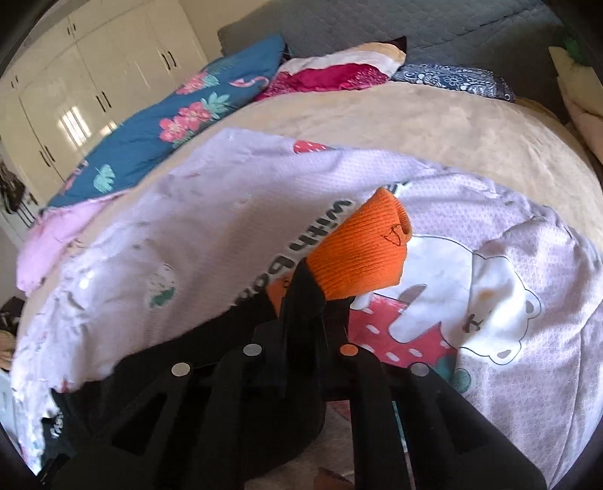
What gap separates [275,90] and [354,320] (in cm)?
97.6

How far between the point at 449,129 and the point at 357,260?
33.4cm

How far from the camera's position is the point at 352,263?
0.099m

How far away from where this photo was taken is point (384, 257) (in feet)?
0.329

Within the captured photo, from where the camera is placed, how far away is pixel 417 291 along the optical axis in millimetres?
145

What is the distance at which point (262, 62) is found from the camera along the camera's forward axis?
0.795m

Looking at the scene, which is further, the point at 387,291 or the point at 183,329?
the point at 183,329

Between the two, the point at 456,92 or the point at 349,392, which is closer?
the point at 349,392

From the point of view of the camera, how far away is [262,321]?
0.165 meters

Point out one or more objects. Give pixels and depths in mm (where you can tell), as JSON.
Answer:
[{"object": "orange cuff", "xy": [362, 256], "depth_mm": 100}, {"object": "black sleeve", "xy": [233, 332], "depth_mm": 165}, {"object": "grey headboard", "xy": [452, 34]}]

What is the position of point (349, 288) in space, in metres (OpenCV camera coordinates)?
(0.022, 0.018, 0.100)

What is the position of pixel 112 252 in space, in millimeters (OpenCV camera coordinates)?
(-342, 9, 319)

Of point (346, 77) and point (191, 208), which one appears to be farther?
point (346, 77)

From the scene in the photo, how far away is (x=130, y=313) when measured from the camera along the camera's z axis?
0.218 m

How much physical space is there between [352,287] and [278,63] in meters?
1.171

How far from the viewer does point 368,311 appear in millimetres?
149

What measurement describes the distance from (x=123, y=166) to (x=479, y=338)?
96.4 centimetres

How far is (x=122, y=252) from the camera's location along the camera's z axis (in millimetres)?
305
